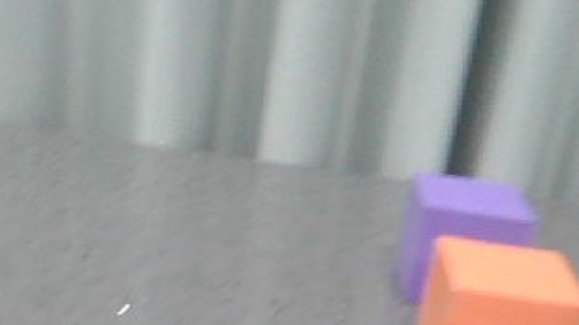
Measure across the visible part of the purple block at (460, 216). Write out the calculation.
Actual size ~ 7.7 cm
Edge pixels: (400, 247), (516, 188)
Size in the image = sqrt((516 - 400)**2 + (247 - 188)**2) = 130 px
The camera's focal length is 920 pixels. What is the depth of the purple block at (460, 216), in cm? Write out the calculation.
Distance from the camera = focal length * actual size / size in the image = 920 * 7.7 / 130 = 54.5 cm
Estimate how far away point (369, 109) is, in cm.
74.3
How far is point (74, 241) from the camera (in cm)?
52.5
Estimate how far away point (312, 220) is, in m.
0.611
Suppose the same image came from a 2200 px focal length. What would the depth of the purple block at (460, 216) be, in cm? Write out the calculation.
Distance from the camera = focal length * actual size / size in the image = 2200 * 7.7 / 130 = 130.3 cm
